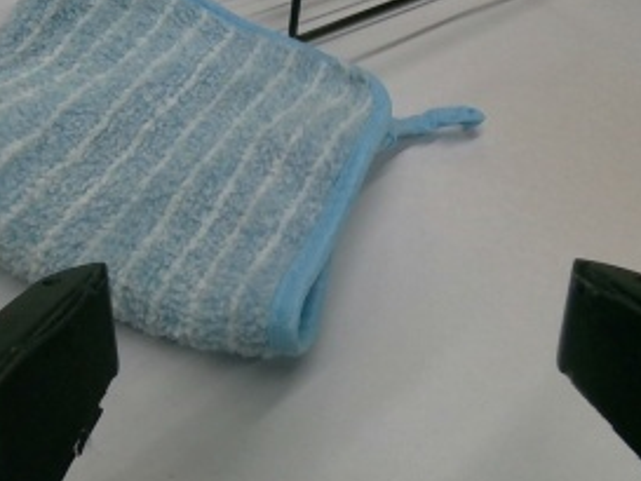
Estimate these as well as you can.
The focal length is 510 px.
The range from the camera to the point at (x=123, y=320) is 0.15 meters.
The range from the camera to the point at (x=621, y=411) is 0.08 meters.
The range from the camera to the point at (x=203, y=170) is 0.17 meters.
